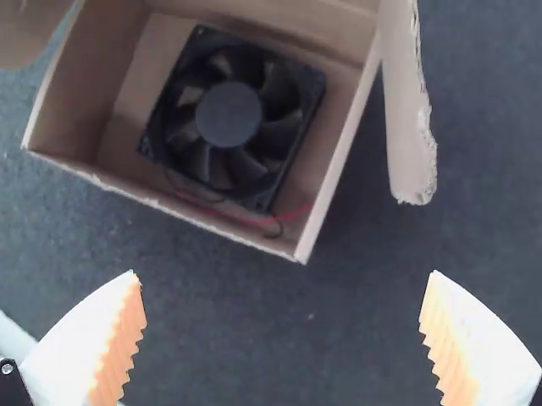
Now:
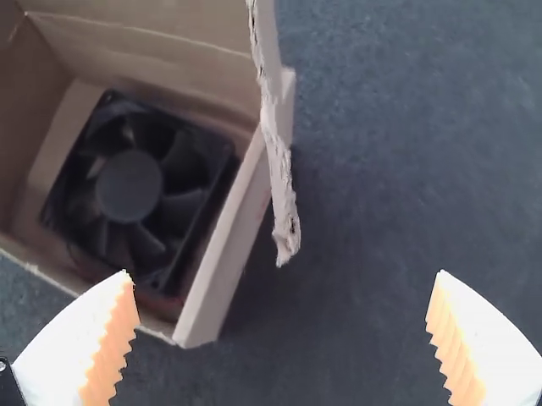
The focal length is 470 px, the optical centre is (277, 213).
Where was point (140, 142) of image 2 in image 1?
[237, 74]
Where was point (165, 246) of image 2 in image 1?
[267, 169]
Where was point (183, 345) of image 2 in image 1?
[304, 262]
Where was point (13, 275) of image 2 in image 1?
[101, 204]
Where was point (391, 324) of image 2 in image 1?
[460, 237]
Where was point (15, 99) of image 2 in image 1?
[101, 37]
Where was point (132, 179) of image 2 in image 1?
[233, 108]
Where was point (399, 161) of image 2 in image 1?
[466, 93]
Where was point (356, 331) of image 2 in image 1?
[432, 243]
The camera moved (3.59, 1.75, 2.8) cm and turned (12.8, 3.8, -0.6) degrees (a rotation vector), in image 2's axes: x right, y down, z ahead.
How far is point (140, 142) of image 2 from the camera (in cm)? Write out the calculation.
In image 1: (237, 74)
Lens distortion: too large to triangulate
Depth by eye ≈ 25.9 cm
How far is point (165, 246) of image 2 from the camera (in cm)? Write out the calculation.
In image 1: (267, 169)
Lens distortion: small
Without the rotation = (267, 169) rotated by (-12.8, -3.8, 0.6) degrees = (235, 274)
Disparity in x = 235 − 165 = 70 px
Pixels from centre = 235 − 277 = -42 px
Depth = (focal length × move right − pixels from centre × move ahead) ÷ disparity = (470 × 3.59 − (-42) × 2.8) ÷ 70 = (1687.3 − (-117.6)) ÷ 70 = 1804.9 ÷ 70 = 25.8 cm
